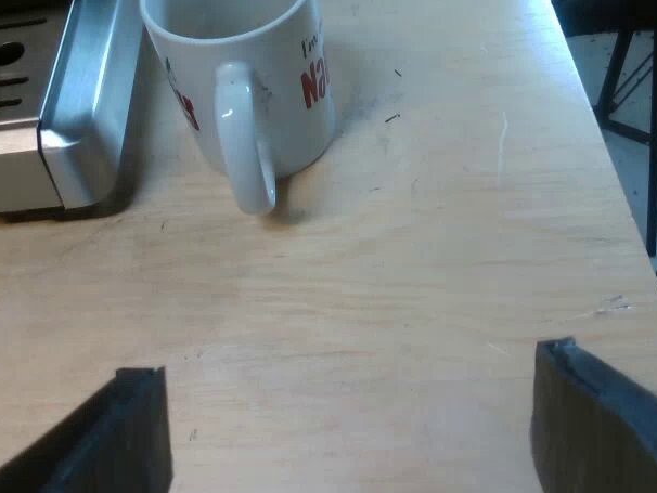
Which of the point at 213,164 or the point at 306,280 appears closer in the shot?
the point at 306,280

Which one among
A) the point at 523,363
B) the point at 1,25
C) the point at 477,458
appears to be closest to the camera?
the point at 477,458

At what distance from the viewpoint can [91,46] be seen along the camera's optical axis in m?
0.361

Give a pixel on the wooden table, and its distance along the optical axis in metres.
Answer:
[432, 263], 0.323 metres

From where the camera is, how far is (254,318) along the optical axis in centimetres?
31.7

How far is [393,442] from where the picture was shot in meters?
0.275

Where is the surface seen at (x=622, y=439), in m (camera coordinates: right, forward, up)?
(0.036, 0.082, -0.024)

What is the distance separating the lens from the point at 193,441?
28.6 cm

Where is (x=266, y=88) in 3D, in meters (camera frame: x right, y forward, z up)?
(-0.029, 0.309, 0.074)

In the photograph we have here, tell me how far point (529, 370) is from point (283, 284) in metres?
0.121

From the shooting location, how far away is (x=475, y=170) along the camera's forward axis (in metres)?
0.353

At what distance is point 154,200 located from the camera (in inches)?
14.41

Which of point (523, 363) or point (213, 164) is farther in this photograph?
point (213, 164)

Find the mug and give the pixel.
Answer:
(239, 75)

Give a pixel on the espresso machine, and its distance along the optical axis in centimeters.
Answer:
(76, 101), 33.8 centimeters

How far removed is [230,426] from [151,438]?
0.194 metres

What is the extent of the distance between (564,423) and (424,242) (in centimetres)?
23.5

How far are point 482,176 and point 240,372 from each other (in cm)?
16.1

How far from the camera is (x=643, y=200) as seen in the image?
4.226ft

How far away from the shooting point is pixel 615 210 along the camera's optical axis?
0.328 meters
